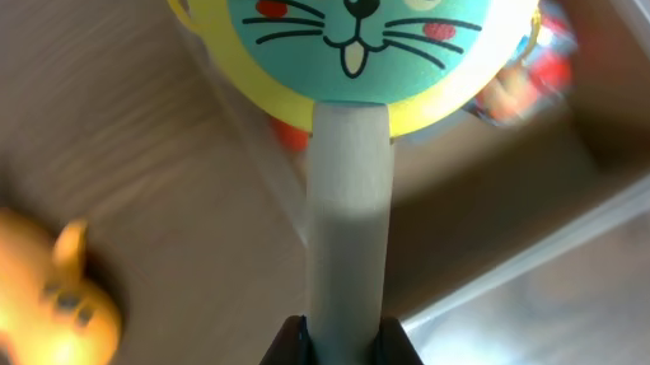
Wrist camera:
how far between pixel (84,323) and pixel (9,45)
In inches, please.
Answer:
8.9 inches.
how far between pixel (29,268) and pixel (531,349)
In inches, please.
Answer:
13.8 inches.
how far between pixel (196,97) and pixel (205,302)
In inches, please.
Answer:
6.0 inches.
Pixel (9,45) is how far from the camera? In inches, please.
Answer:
13.0 inches.
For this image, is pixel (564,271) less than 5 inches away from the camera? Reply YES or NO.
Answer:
NO.
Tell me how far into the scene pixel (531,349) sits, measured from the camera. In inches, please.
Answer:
10.7 inches.
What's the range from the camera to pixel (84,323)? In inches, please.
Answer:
11.3 inches.
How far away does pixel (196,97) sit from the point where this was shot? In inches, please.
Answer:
12.2 inches.
